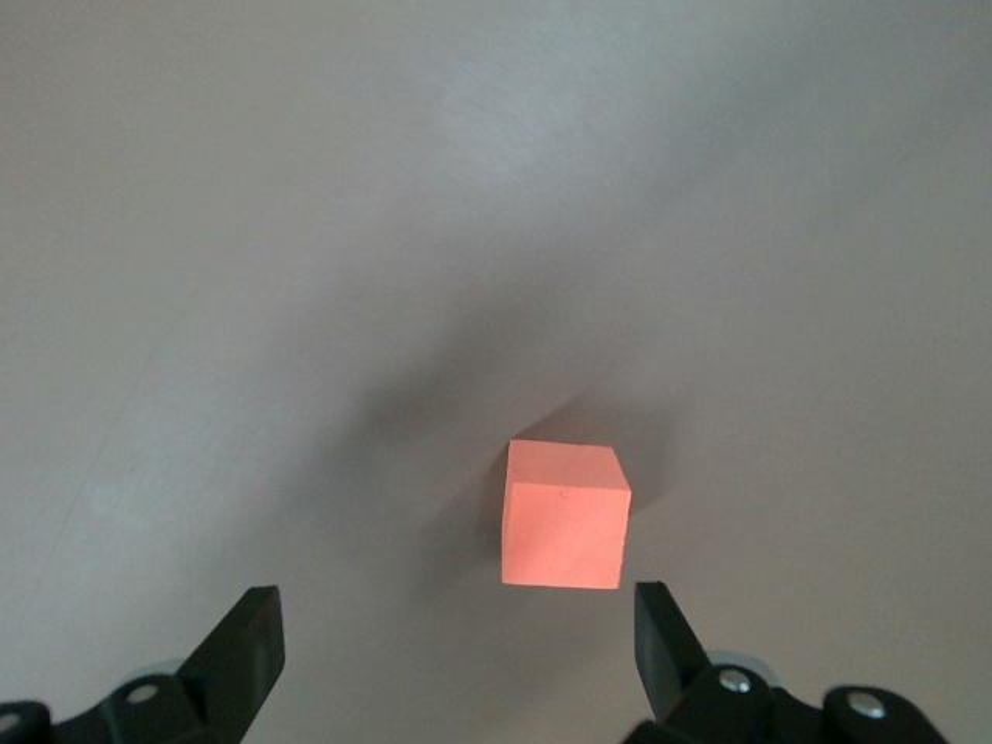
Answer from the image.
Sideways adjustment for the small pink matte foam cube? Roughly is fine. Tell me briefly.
About 2 inches right, I think.
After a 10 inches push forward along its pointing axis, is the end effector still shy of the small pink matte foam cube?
No.
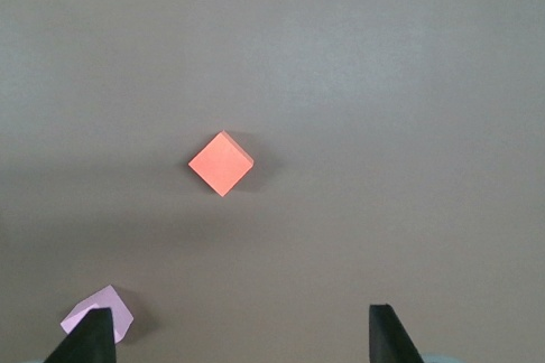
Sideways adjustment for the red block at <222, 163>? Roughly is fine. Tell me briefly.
About 2 inches left, I think.
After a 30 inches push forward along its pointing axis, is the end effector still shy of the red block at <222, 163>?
No.
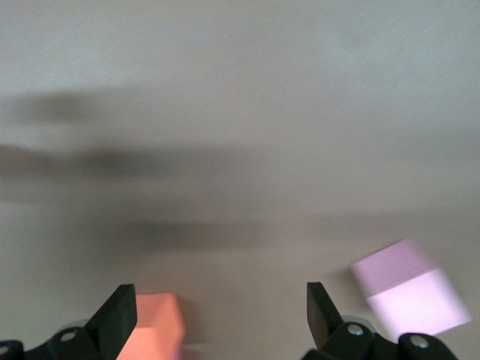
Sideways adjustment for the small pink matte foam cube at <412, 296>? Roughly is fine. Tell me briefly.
About 7 inches right, I think.
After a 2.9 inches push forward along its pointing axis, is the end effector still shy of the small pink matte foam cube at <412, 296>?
Yes.
